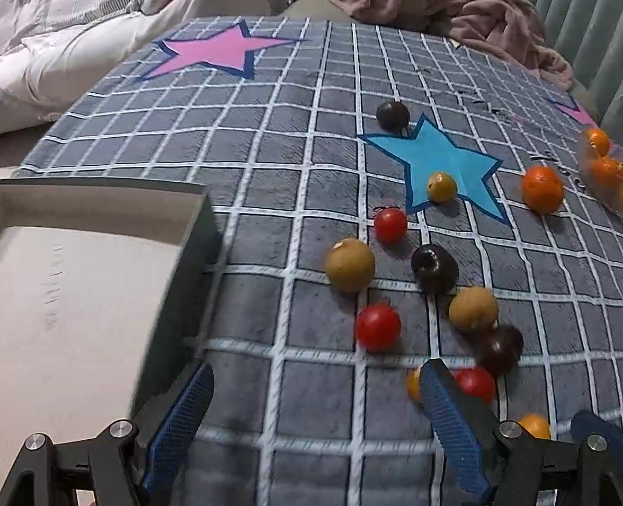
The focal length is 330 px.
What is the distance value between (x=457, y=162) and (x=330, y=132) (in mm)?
108

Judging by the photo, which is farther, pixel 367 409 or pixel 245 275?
pixel 245 275

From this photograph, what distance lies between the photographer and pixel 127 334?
14.5 cm

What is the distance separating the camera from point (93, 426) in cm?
11.5

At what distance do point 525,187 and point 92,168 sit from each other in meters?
0.35

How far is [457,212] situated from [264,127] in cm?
16.3

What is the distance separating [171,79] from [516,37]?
0.87m

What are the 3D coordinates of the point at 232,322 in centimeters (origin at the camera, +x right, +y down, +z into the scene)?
(-3.9, 3.4, 15.6)

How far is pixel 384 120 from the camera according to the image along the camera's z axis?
0.26 meters

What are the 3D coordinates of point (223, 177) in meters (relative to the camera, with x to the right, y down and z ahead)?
(-0.061, -0.053, 0.215)

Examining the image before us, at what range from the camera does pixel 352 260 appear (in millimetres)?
157

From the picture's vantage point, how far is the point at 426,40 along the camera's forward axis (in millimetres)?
442

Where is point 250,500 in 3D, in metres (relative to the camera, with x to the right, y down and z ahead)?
(-0.027, 0.105, 0.108)

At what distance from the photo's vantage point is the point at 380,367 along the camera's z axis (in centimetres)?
14.8

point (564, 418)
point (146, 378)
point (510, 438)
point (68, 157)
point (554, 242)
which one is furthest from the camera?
point (68, 157)

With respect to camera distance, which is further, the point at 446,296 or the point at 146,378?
the point at 446,296

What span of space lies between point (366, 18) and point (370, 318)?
0.83 metres

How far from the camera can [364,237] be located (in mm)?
193

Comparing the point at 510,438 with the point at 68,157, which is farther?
the point at 68,157

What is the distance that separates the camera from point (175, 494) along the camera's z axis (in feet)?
0.35

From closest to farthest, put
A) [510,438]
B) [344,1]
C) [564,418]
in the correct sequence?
1. [510,438]
2. [564,418]
3. [344,1]

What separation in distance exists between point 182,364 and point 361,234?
12.3 cm

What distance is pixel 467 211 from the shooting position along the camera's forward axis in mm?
212
